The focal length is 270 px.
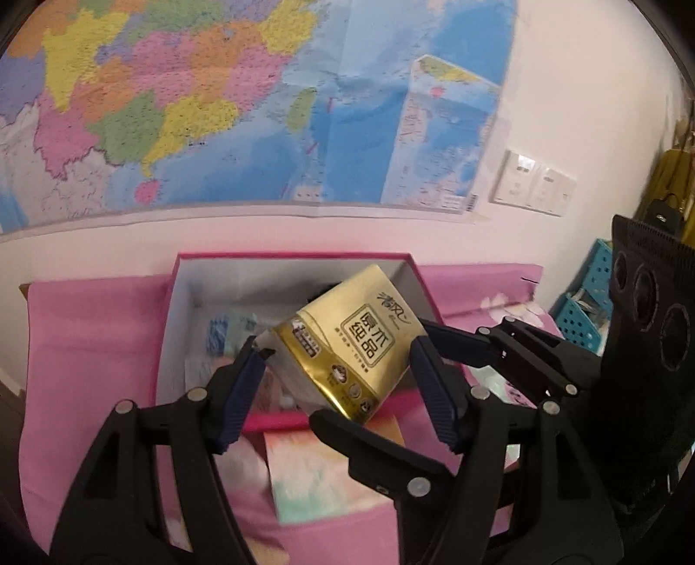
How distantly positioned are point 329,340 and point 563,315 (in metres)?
0.954

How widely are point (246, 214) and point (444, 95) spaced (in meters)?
0.262

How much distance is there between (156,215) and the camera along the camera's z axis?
0.252m

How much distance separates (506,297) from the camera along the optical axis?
487 mm

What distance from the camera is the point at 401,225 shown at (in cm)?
34.6

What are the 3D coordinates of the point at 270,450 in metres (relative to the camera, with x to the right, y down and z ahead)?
(-0.057, 0.148, 0.185)

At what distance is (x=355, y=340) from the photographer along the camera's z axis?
115mm

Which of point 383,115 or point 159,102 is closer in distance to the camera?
point 159,102

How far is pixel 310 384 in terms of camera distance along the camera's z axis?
97mm

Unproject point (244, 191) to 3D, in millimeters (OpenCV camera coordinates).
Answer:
(-100, -89, 266)

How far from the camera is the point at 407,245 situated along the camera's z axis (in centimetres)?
37.2

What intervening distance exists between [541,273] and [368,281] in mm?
585

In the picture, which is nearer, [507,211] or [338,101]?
[338,101]

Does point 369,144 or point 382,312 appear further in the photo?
point 369,144

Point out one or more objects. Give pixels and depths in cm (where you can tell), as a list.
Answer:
- gold tissue pack (347,347): 11.1 cm
- pink flowered bedsheet (87,347)
- pastel tissue pack (326,478): 17.1 cm
- large map (218,109): 19.8 cm
- open pink box (174,326): 23.4 cm
- blue basket (582,313)

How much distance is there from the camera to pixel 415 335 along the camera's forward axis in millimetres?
134

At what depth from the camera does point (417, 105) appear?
0.777ft

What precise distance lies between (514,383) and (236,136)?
0.958 ft
